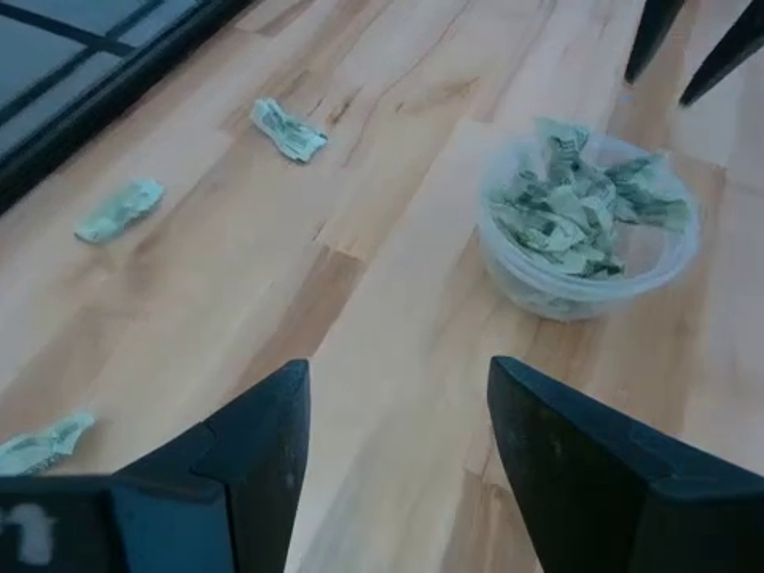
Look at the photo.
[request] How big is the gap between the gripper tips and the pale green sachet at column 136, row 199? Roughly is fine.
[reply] The fingertips are 27 cm from the pale green sachet at column 136, row 199.
